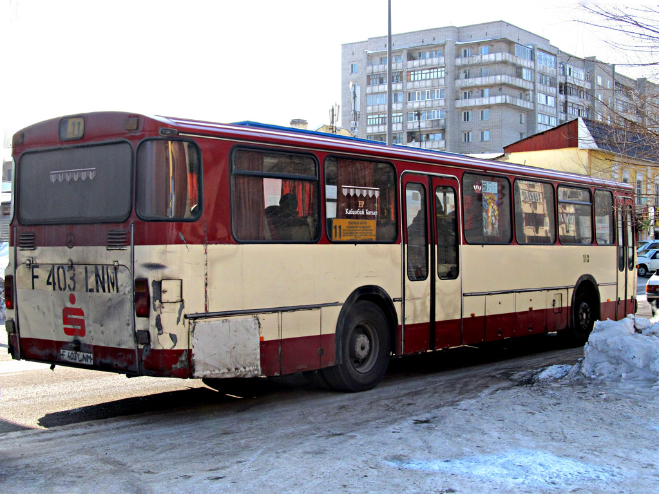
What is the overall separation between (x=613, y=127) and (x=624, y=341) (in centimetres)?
378

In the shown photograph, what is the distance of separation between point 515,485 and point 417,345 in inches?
172

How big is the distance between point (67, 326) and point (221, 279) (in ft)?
5.63

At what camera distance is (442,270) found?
32.4ft

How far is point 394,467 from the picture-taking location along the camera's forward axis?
544 centimetres

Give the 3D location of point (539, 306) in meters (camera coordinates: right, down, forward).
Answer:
(3.56, 1.02, 11.91)

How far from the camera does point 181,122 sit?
22.7 feet

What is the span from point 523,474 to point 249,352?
3.01 m

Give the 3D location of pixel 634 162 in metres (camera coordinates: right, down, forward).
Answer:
(4.94, -1.37, 11.35)

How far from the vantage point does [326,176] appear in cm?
826

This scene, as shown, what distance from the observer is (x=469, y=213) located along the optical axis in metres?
10.5

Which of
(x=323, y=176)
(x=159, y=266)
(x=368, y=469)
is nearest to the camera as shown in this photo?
(x=368, y=469)

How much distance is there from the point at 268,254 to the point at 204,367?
1.40 metres

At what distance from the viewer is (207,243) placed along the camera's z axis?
691 centimetres

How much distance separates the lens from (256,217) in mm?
7422

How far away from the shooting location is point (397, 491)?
16.1ft

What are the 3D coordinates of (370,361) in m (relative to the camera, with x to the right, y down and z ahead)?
(0.51, 1.42, 8.75)

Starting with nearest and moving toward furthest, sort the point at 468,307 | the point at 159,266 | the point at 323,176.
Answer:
the point at 159,266 < the point at 323,176 < the point at 468,307

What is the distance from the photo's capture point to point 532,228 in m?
11.9

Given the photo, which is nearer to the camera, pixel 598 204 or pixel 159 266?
pixel 159 266

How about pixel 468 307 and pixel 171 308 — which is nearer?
pixel 171 308

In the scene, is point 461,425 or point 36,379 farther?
point 36,379

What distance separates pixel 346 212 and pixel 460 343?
2.98 m
